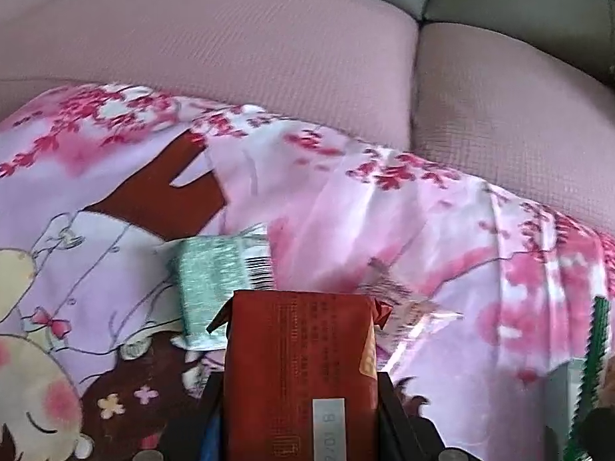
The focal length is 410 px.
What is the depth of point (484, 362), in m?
0.235
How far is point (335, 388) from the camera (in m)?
0.100
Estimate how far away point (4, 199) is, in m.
0.252
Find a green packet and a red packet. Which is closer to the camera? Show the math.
Green packet: at (209, 267), depth: about 21.6 cm
Red packet: at (298, 378), depth: about 10.1 cm
Compare the depths: 10.1 < 21.6
Closer to the camera: red packet
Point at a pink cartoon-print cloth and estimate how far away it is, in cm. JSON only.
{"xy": [14, 333], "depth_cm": 19.9}
